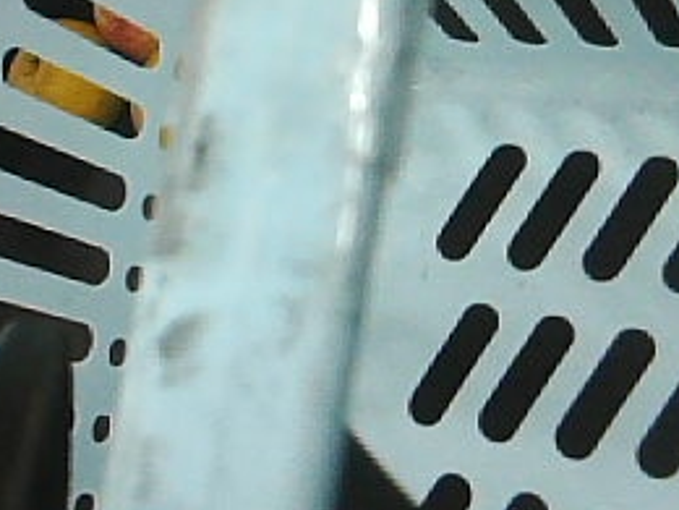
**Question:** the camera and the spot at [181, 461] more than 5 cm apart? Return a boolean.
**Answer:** True

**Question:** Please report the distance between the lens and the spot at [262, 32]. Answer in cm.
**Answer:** 7.8 cm

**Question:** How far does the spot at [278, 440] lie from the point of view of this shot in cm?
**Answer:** 7.8 cm

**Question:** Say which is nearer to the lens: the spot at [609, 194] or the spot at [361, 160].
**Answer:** The spot at [361, 160]

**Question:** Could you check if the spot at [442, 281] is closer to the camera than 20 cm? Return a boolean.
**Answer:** False

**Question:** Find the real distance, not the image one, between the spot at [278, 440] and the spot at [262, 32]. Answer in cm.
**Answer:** 2.4 cm

